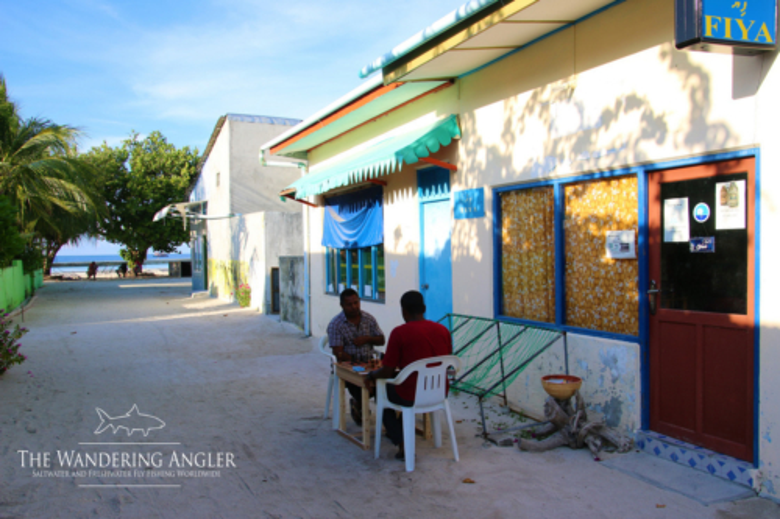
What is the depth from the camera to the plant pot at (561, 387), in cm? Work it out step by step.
Edges: (541, 382), (581, 385)
Physical size across the line of sight ≈ 33.8 cm
Size in the image = √((581 - 541)² + (385 - 382)²) = 40 px
Focal length ≈ 570 px
Distance from the camera = focal length · physical size / size in the image = 570 · 33.8 / 40 = 481.6 cm
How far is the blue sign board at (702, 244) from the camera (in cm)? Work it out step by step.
Edges: (689, 244), (714, 244)
Physical size across the line of sight ≈ 19.4 cm
Size in the image = 714 - 689 = 25 px
Distance from the camera = focal length · physical size / size in the image = 570 · 19.4 / 25 = 442.3 cm
